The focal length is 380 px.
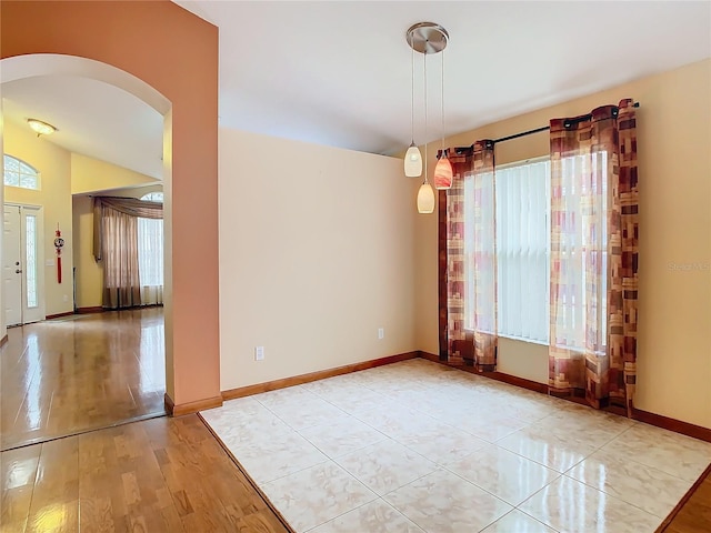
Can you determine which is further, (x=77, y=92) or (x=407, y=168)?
(x=77, y=92)

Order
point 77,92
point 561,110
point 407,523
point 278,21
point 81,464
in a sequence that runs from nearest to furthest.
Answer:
point 407,523
point 81,464
point 278,21
point 561,110
point 77,92

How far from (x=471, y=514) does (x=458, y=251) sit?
8.48 feet

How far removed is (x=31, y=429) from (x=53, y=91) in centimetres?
386

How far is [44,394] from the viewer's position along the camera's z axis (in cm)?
336

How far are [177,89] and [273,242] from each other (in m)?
1.44

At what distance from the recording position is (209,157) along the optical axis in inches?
121

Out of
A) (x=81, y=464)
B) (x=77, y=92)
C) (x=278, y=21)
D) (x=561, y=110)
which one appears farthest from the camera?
(x=77, y=92)

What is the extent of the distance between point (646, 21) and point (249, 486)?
3.59 metres

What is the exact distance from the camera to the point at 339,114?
4.05 metres

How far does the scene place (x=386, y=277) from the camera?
174 inches

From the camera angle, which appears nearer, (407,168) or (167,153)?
(407,168)

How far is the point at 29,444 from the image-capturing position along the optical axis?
2492 millimetres

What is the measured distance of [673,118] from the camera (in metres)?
2.67

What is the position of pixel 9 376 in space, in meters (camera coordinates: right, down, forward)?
(-3.45, 1.10, 3.81)

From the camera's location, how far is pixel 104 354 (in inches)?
186

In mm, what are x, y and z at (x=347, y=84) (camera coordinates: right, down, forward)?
(-76, -1651, 3475)

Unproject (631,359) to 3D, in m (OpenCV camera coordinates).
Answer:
(2.02, 0.68, 2.80)

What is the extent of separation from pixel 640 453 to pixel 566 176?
6.74 ft

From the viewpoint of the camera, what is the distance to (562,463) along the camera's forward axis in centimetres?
229

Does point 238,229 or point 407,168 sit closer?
point 407,168

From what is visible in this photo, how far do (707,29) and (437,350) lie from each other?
342 cm

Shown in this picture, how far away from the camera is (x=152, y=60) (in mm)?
2820
